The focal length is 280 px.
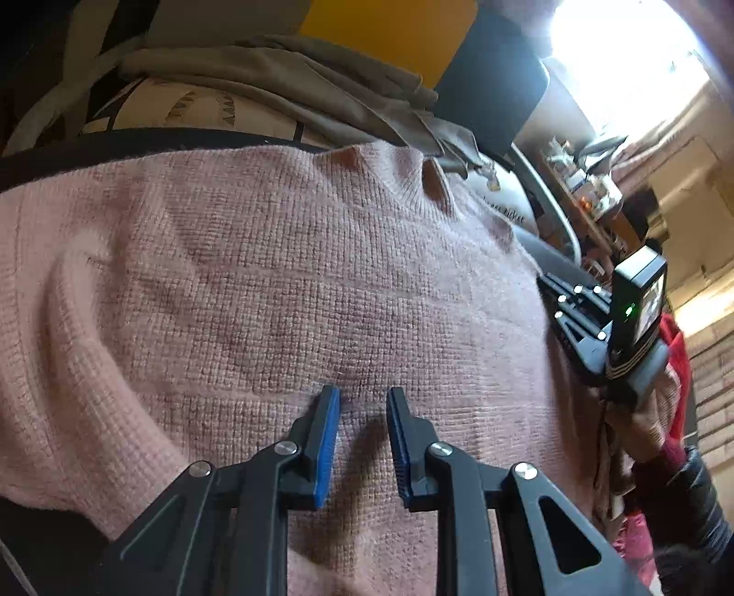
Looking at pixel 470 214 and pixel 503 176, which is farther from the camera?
pixel 503 176

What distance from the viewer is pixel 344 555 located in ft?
0.289

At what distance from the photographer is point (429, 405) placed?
14.1 cm

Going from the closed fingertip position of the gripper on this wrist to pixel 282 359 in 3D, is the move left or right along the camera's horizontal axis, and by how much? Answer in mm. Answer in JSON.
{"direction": "left", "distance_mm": 35}

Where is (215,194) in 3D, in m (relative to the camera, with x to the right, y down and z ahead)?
(-0.085, -0.071, 0.135)

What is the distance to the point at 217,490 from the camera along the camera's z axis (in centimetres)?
6.0

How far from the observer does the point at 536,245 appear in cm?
36.3

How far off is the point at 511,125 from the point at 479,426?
964 mm

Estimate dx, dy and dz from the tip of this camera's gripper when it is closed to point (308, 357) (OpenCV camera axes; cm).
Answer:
(-2.4, -1.6, -0.6)

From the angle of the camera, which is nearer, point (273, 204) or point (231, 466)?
point (231, 466)

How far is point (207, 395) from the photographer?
0.098 metres

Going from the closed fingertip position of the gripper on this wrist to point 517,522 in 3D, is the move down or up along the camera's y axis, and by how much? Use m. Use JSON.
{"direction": "down", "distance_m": 0.020}

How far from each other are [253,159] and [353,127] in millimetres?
352

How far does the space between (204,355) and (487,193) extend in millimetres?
683

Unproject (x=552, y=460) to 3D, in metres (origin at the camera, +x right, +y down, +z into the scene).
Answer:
(0.160, 0.121, 0.173)

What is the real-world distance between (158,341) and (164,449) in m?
0.045

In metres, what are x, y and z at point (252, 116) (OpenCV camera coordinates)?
(-0.174, -0.316, 0.335)

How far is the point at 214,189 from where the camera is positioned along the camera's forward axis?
0.448 feet

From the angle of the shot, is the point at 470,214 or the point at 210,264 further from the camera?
the point at 470,214

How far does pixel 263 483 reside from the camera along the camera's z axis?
0.061 meters

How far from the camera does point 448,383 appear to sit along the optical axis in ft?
0.497

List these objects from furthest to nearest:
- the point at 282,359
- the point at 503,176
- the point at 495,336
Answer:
the point at 503,176
the point at 495,336
the point at 282,359

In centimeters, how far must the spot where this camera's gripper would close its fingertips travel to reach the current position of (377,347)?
2.3

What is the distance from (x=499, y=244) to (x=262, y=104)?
0.418 m

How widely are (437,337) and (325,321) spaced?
6.8 cm

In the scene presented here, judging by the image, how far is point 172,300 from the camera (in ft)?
0.345

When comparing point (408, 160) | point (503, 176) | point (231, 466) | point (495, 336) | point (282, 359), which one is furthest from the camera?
point (503, 176)
